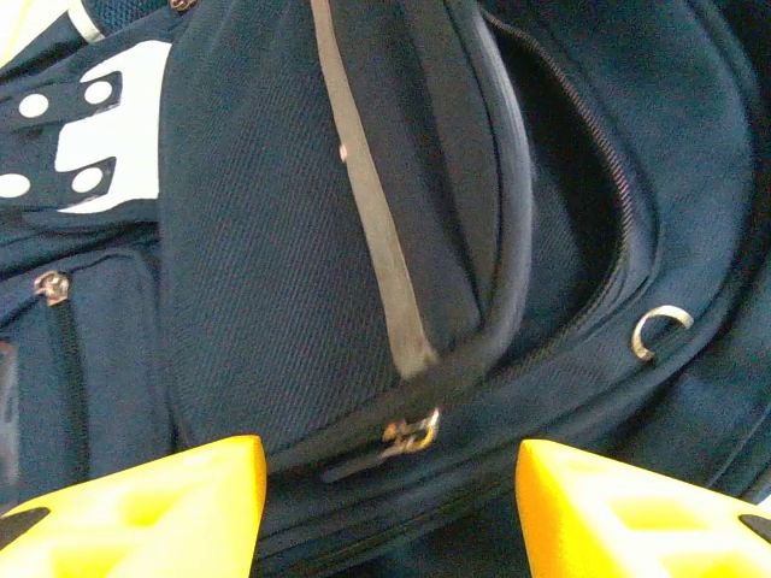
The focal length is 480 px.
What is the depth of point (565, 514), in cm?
7.2
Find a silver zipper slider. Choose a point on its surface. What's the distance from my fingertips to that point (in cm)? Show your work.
Where the fingertips would meet: pixel (390, 465), depth ≈ 9.4 cm
Silver zipper slider: pixel (52, 283), depth ≈ 19.4 cm
Forward = object depth − fingertip depth = 19.4 − 9.4 = 10.0 cm
Right of the fingertips ≈ -13.7 cm
Down from the fingertips ≈ -3.8 cm
Total distance = √(forward² + right² + down²) = √(10.0² + (-13.7)² + (-3.8)²) = 17.4 cm
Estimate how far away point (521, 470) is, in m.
0.093
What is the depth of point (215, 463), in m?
0.079
